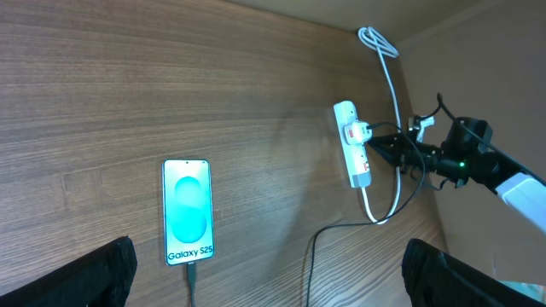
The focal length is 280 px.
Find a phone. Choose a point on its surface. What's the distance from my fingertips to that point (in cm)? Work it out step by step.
Where the fingertips would meet: pixel (270, 252), depth ≈ 9.5 cm
Phone: pixel (188, 226), depth ≈ 39.0 cm
Ahead = object depth − fingertip depth = 39.0 − 9.5 = 29.5 cm
Right of the fingertips ≈ -11.9 cm
Down from the fingertips ≈ 6.8 cm
Total distance = √(ahead² + right² + down²) = √(29.5² + (-11.9)² + 6.8²) = 32.5 cm
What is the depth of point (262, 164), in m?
0.50
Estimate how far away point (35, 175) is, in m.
0.30
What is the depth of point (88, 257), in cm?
7.5
